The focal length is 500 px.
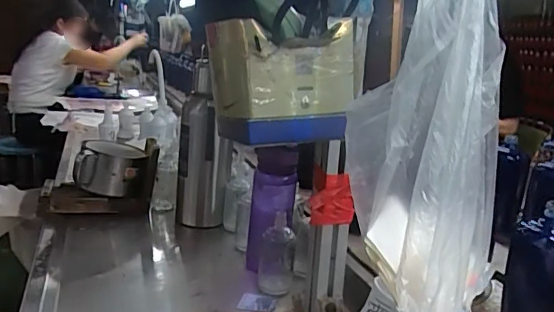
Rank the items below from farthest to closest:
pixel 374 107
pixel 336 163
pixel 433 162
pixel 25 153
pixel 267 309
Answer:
pixel 25 153
pixel 267 309
pixel 336 163
pixel 374 107
pixel 433 162

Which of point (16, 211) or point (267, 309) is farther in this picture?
point (16, 211)

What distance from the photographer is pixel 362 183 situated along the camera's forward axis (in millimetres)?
434

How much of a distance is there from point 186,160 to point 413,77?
667 millimetres

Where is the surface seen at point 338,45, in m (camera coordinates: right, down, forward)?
(0.071, -0.127, 0.575)

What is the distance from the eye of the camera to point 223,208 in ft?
3.290

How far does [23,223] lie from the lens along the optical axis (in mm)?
1957

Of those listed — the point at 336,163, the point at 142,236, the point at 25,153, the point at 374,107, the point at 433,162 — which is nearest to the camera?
the point at 433,162

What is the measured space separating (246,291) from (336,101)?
34.4 cm

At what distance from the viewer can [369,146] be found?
42.9 cm

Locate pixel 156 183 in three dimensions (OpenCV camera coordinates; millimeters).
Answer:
(-256, 58, 1058)

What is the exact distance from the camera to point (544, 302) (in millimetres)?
584

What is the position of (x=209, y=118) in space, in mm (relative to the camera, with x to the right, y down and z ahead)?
(-131, -72, 960)

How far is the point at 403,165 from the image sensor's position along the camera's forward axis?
1.345 ft

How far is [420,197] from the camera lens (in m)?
0.381

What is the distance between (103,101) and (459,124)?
2246mm

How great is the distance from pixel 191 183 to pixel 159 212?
134 mm

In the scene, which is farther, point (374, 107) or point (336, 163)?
point (336, 163)

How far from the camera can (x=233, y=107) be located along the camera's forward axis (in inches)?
21.98

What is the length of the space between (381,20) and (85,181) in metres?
0.673

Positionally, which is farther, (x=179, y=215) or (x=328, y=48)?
(x=179, y=215)

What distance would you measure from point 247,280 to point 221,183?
0.259 m

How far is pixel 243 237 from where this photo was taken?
942mm
